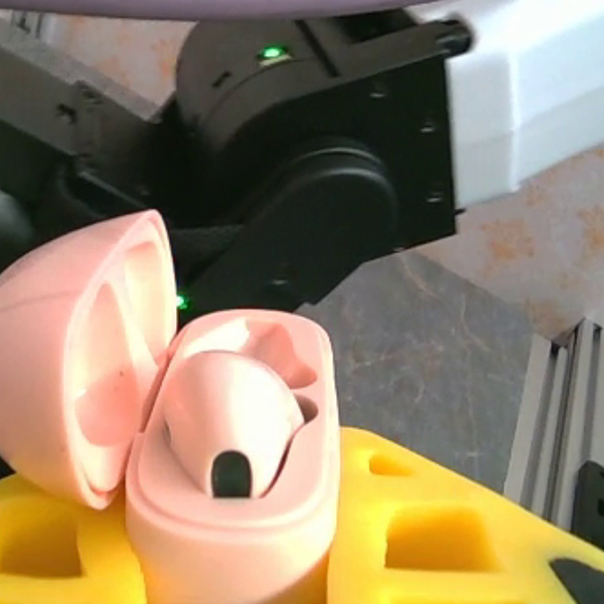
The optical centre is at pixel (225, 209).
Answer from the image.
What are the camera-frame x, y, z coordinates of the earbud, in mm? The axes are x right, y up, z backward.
(1, -19, -66)

